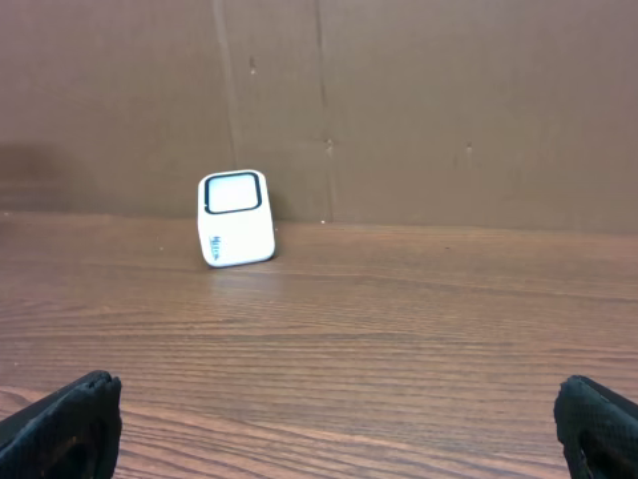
The range from the camera to the cardboard backdrop @ (461, 93) is 0.54 m.
Between point (427, 190) and point (189, 294), the one closer to the camera is point (189, 294).
For point (149, 143) versus point (600, 414), closer to the camera is point (600, 414).
